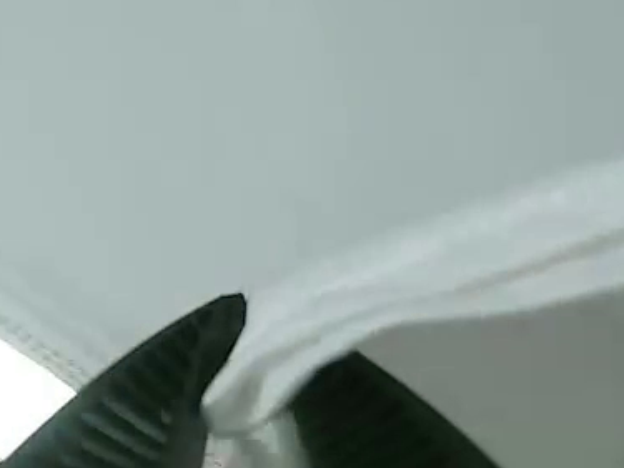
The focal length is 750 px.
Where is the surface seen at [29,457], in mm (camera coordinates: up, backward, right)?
(-27, -91, -34)

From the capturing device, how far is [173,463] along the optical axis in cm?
9.7

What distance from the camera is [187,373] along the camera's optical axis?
11.0 cm

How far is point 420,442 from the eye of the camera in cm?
9.7

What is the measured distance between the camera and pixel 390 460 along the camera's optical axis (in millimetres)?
96

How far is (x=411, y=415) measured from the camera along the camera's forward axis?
10.1cm

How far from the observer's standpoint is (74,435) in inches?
3.75

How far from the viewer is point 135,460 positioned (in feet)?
0.31

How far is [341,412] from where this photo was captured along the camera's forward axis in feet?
0.35

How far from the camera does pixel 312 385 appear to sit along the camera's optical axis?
0.374 ft
